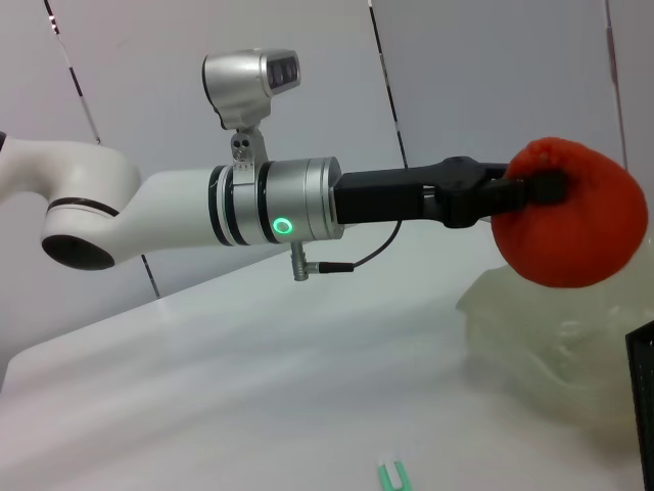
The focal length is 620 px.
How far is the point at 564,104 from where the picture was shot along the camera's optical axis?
60.4 centimetres

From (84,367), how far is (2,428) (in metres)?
0.106

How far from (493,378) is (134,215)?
286 mm

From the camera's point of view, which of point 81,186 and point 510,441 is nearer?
point 510,441

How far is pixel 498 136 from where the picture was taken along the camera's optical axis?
2.345ft

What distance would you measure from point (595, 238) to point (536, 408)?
0.132m

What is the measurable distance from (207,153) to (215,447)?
1.544ft

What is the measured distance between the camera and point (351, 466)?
408 millimetres

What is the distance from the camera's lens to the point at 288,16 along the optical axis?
0.838 metres

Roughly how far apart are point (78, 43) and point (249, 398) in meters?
0.502

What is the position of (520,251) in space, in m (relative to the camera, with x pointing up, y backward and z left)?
(-0.002, -0.377, -0.113)

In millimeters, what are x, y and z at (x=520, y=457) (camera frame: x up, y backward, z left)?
(-127, -377, -113)

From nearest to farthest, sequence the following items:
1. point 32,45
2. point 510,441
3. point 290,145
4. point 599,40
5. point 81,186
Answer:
point 510,441
point 81,186
point 599,40
point 32,45
point 290,145

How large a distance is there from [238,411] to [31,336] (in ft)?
1.419

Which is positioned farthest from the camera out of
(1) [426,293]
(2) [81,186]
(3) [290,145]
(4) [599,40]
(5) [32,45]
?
(3) [290,145]

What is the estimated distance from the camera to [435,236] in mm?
789

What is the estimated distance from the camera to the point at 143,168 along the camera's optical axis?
81.9cm

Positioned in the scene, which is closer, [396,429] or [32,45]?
[396,429]

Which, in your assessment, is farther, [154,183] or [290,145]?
[290,145]

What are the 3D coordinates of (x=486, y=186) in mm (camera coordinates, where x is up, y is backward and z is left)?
(36, -371, -92)

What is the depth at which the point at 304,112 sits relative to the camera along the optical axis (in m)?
0.873

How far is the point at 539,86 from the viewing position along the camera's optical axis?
62.6 centimetres

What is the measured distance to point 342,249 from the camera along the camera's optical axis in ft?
2.755
